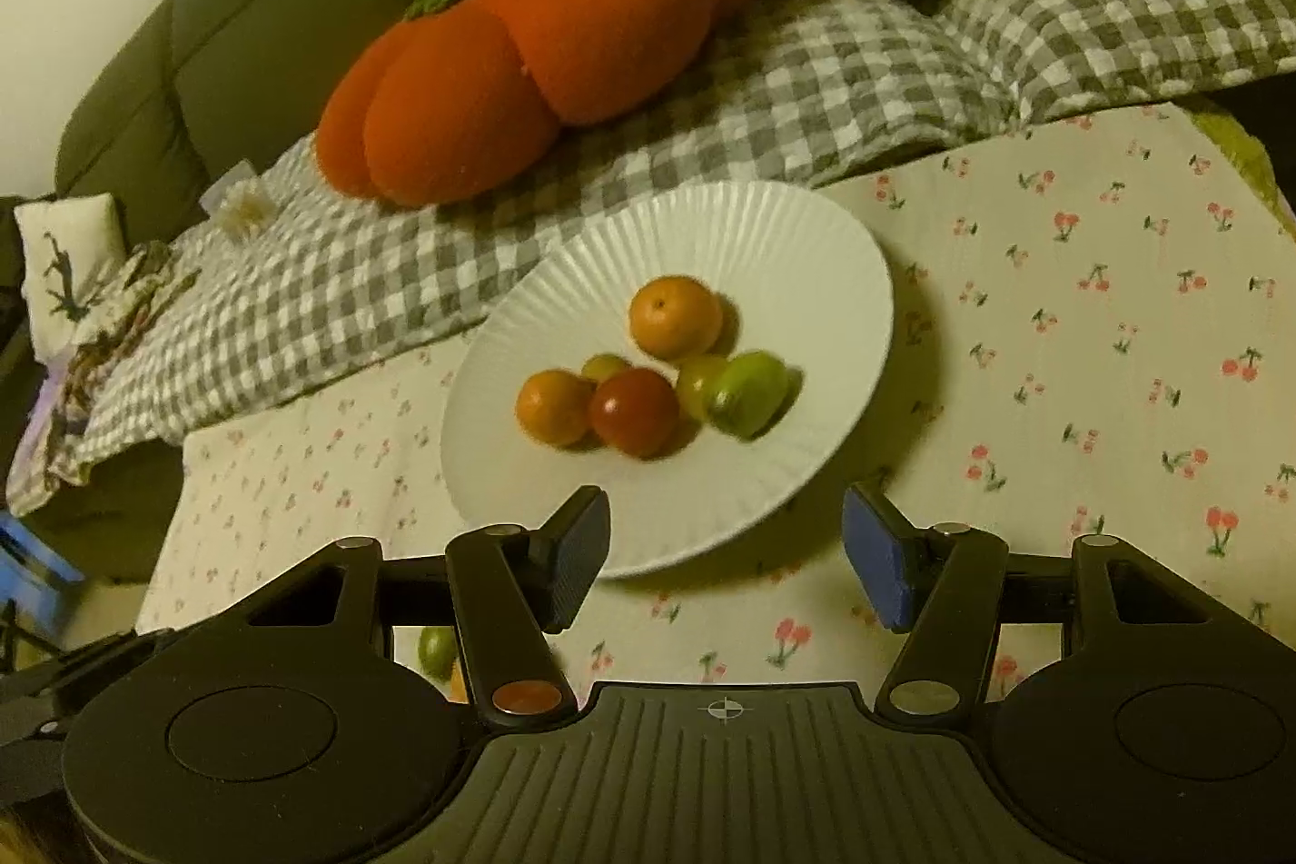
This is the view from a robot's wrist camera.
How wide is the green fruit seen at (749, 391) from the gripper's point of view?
Roughly 0.026 m
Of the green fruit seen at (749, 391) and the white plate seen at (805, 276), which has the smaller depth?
The green fruit
